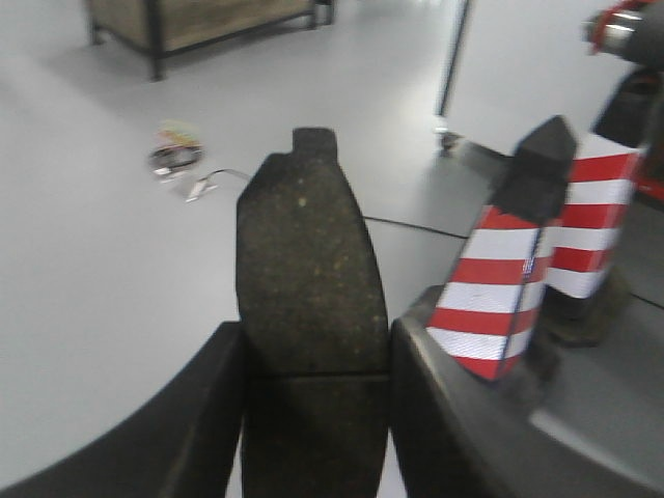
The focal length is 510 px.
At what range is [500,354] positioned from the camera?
111.6cm

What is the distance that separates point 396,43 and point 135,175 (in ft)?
6.27

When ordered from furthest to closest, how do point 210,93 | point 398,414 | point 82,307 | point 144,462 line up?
point 210,93
point 82,307
point 398,414
point 144,462

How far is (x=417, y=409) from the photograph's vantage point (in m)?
0.10

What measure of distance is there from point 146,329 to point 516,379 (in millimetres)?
939

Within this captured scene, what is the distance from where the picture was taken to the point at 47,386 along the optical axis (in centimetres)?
123.0

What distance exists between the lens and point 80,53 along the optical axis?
2.80 m

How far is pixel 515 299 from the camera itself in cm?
104.4

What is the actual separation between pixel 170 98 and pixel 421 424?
253.0cm

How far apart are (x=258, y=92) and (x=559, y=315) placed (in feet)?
5.65

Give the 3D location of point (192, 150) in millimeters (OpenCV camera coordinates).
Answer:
(-500, -301, 2029)

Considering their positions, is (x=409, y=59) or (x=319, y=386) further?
(x=409, y=59)

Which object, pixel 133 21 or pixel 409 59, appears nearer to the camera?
pixel 133 21

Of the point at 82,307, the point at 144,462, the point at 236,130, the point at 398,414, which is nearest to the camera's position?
the point at 144,462

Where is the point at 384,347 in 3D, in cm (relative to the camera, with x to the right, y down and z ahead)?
(1.5, 2.8, 11.9)

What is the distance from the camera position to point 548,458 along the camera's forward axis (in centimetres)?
7.4

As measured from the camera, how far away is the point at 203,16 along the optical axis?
8.508 ft

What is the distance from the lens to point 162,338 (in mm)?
1348

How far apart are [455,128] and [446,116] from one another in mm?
59

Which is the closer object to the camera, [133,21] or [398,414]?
[398,414]

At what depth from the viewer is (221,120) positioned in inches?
90.10

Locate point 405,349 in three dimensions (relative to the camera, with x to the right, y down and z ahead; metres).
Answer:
(0.019, 0.027, 0.113)

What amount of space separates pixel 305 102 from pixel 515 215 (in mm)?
1652
